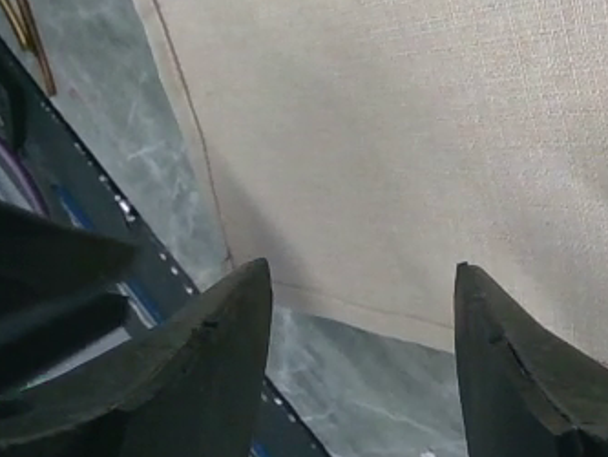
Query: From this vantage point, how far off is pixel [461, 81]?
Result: 7.4 inches.
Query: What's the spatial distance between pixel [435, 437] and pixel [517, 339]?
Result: 7.4 inches.
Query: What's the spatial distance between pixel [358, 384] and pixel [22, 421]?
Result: 9.4 inches.
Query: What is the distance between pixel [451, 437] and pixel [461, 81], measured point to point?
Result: 5.6 inches.
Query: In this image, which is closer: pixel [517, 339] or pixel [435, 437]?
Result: Pixel [517, 339].
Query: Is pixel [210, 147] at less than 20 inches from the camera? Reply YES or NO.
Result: YES.
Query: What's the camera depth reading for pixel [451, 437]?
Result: 10.5 inches.
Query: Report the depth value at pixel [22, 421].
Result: 2.9 inches.
